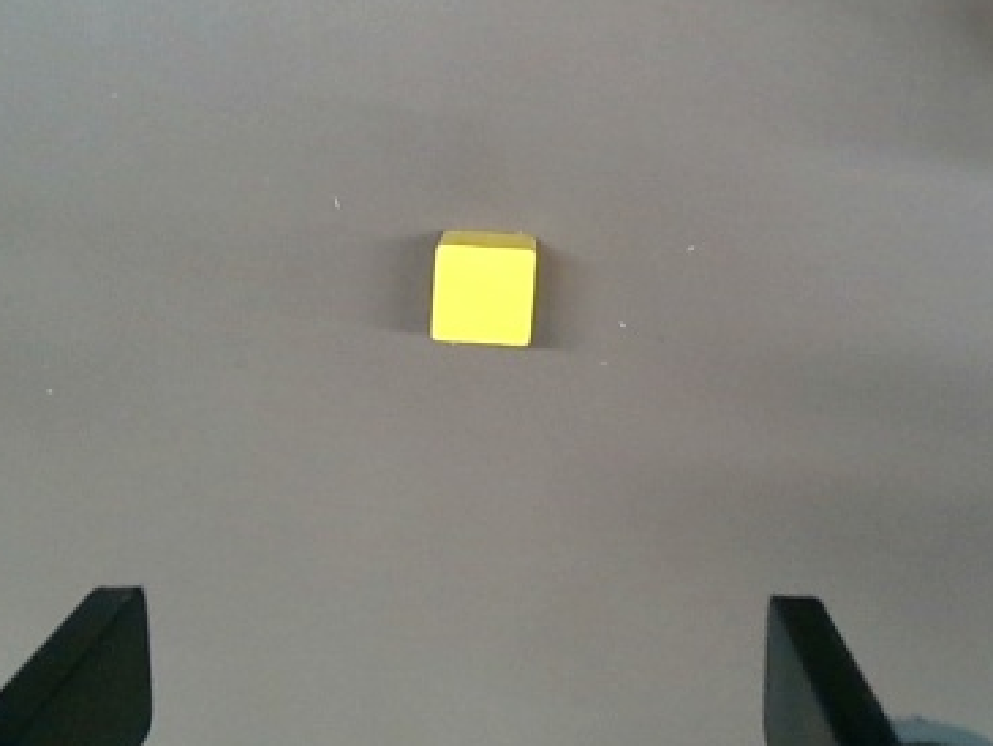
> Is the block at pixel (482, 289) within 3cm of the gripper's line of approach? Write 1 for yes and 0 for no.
1
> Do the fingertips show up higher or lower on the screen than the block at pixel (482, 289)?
lower
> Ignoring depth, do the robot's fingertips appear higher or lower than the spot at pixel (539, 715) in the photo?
higher
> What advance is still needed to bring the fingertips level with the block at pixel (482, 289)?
35.8cm
